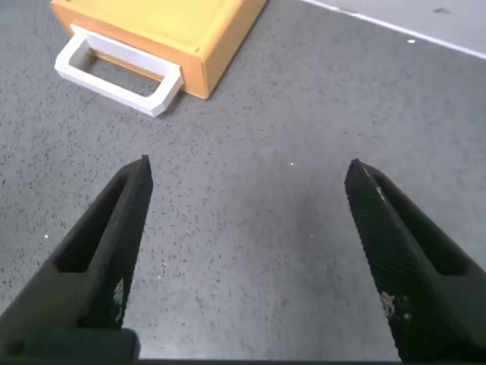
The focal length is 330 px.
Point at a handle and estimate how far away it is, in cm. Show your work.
Pixel: (87, 41)
Edge pixels: (108, 96), (129, 47)
Size in the image = √((129 − 108)² + (96 − 47)²) = 53 px
Physical size ≈ 6.2 cm
Depth = focal length × physical size ÷ size in the image = 330 × 6.2 ÷ 53 = 38.6 cm
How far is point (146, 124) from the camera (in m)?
0.395
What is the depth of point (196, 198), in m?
0.360
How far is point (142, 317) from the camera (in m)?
0.319
